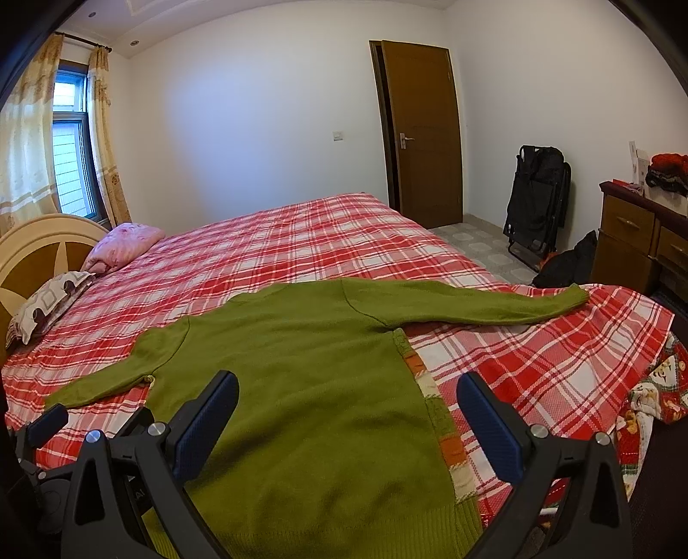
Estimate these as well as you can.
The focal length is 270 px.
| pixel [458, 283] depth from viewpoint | 0.487 meters. |
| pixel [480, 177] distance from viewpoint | 2.270 meters. |
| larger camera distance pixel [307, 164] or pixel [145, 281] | Pixel [307, 164]. |
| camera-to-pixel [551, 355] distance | 0.272 meters. |
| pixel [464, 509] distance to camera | 0.169 meters. |
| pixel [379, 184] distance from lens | 2.411 meters. |
